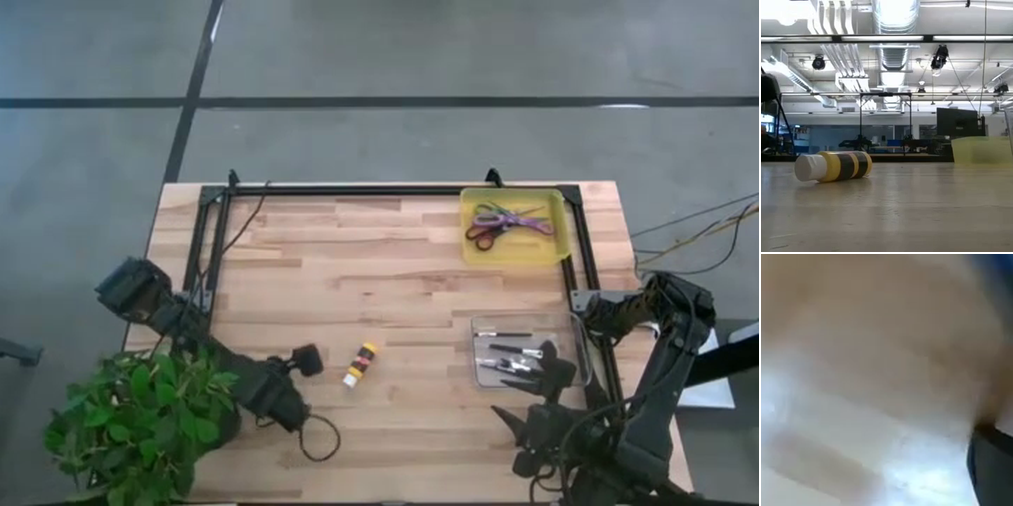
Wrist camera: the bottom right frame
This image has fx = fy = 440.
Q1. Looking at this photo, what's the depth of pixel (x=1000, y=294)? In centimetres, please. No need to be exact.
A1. 8 centimetres.

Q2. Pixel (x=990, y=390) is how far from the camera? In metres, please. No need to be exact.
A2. 0.10 metres.

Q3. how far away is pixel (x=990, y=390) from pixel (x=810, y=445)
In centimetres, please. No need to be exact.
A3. 5 centimetres.

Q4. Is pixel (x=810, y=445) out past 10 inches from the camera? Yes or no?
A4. No.

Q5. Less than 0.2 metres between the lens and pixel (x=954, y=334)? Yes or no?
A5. Yes.

